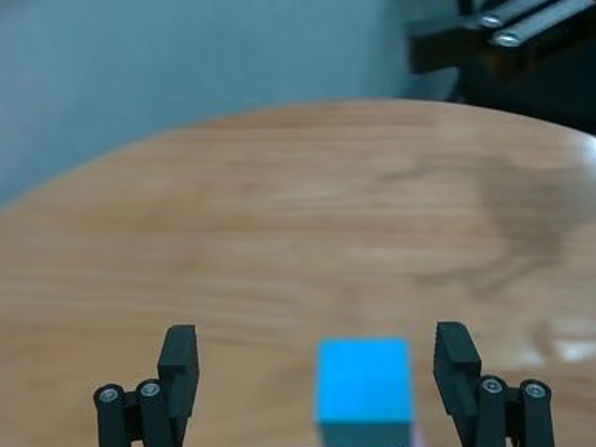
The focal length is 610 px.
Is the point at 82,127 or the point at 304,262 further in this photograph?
the point at 82,127

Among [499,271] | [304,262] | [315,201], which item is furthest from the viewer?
[315,201]

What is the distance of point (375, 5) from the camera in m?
1.068

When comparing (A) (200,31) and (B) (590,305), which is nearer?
(B) (590,305)

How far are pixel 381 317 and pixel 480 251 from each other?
0.072 m

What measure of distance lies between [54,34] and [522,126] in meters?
0.364

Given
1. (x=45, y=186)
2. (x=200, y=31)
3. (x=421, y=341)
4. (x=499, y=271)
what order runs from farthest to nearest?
(x=200, y=31) → (x=45, y=186) → (x=499, y=271) → (x=421, y=341)

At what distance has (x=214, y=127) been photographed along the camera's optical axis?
480mm

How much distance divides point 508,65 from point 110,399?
153 millimetres

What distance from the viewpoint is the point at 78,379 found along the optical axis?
329mm

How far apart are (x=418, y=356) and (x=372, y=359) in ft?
0.360

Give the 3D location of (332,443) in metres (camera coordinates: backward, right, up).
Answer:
(-0.204, 0.011, -0.071)

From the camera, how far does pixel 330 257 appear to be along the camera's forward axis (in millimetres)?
365

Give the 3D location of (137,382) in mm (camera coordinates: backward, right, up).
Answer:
(-322, -84, -83)

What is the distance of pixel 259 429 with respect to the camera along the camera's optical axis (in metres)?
0.294

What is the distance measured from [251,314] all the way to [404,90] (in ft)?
3.547

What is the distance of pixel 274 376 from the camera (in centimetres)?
31.3

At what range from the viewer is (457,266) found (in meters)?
0.345

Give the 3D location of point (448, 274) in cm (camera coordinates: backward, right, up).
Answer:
(-34.3, 8.3, -2.8)

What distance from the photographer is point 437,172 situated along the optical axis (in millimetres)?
404

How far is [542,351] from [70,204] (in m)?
0.324

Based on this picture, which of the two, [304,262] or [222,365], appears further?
[304,262]

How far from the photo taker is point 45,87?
18.70 inches
